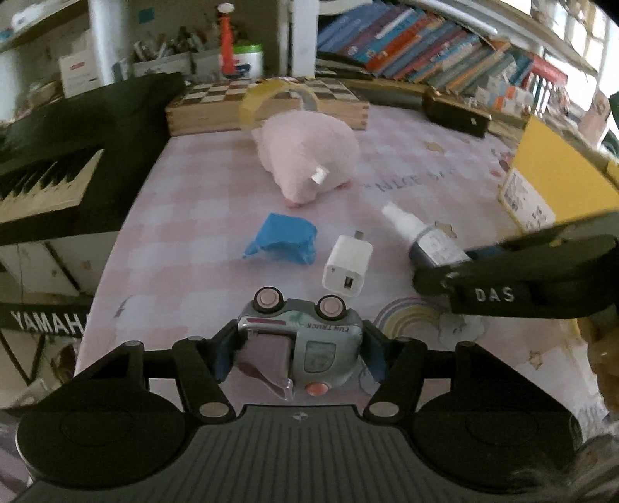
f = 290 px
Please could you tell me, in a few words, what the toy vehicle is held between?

The two black gripper fingers.

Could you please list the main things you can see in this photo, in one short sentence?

A keyboard, a chessboard box, a pink plush toy, a blue crumpled item, a white charger plug, a small bottle, a toy vehicle and a row of books are in view, along with black gripper parts.

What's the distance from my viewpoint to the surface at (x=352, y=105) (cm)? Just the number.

36

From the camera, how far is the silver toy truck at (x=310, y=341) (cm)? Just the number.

12

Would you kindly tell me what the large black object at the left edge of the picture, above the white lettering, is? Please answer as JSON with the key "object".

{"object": "piano keyboard"}

